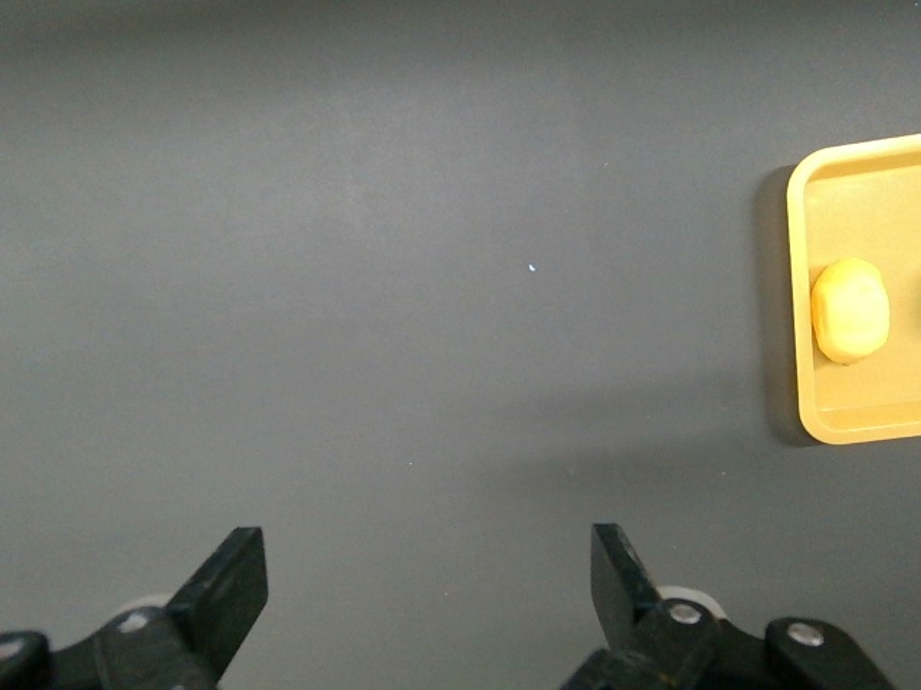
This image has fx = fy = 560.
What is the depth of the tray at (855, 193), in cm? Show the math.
Actual size ≈ 26.1 cm
Edge pixels: (854, 144), (854, 442)
Size in pixels = 442 - 144 = 298 px
Depth = focal length × actual size / size in pixels = 560 × 26.1 / 298 = 49.0 cm
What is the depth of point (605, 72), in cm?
49.2
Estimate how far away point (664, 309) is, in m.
0.520
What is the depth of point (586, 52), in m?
0.490
